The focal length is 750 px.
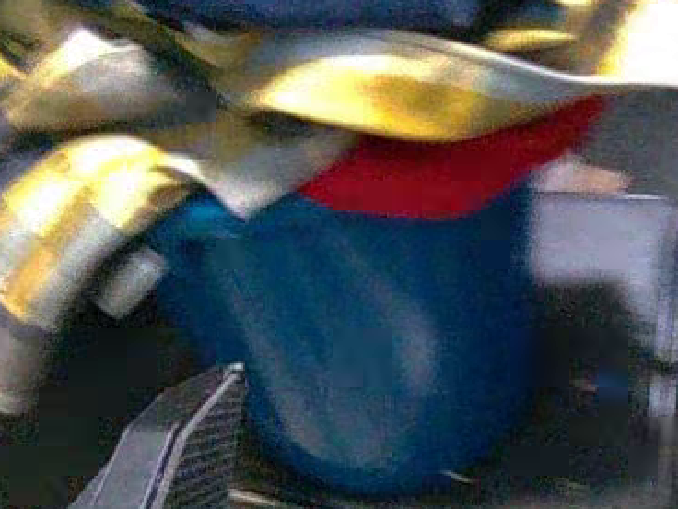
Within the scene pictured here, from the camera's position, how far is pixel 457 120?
10.48 inches

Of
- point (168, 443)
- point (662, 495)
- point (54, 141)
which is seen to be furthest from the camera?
point (662, 495)

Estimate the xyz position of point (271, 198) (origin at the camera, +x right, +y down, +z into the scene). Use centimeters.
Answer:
(-2.7, -2.3, 31.3)

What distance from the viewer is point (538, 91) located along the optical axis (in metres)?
0.256

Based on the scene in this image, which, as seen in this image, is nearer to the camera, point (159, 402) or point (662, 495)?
point (159, 402)

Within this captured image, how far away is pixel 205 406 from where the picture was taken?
0.309 ft

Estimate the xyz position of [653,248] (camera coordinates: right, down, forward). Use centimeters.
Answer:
(26.3, -0.5, 60.8)

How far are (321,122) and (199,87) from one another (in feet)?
0.207

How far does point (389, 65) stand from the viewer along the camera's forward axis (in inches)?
10.10

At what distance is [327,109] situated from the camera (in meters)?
0.272

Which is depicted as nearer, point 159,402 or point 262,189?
point 159,402

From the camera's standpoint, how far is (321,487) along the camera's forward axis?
54.0cm

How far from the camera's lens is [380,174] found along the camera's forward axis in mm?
305

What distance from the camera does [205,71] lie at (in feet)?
1.006

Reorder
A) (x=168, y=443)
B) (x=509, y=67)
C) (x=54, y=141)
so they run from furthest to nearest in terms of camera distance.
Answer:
(x=54, y=141) → (x=509, y=67) → (x=168, y=443)

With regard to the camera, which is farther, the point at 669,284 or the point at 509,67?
the point at 669,284

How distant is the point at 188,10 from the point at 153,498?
226 millimetres

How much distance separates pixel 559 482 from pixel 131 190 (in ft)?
1.129

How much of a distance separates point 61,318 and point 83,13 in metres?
0.129

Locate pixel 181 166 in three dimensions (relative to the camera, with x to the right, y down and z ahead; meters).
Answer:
(-0.063, -0.035, 0.307)

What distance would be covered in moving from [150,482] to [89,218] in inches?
9.70

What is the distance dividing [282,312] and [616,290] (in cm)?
30.6

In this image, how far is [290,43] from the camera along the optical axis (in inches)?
10.80
